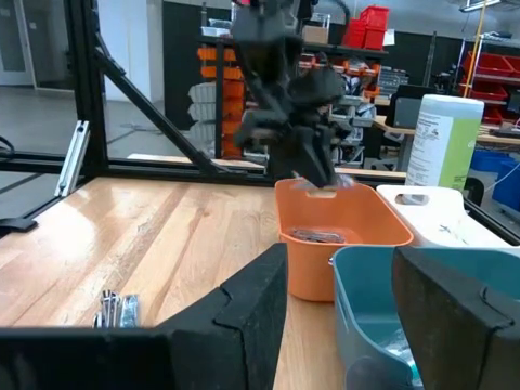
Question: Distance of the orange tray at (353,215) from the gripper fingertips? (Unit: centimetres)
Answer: Roughly 43.8 cm

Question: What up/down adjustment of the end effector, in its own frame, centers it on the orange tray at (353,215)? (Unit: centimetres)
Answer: Down: 16.2 cm

